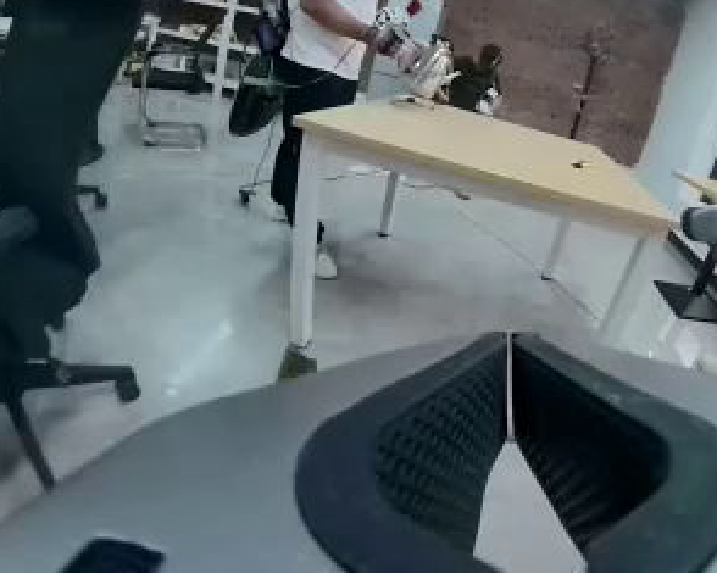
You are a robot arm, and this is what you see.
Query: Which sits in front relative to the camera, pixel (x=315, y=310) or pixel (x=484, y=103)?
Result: pixel (x=315, y=310)
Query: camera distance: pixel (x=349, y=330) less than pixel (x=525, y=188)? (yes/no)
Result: no
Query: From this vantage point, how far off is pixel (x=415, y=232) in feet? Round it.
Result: approx. 6 feet
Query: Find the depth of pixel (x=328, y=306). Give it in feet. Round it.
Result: approx. 4 feet
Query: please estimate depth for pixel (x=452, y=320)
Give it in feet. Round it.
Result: approx. 4 feet
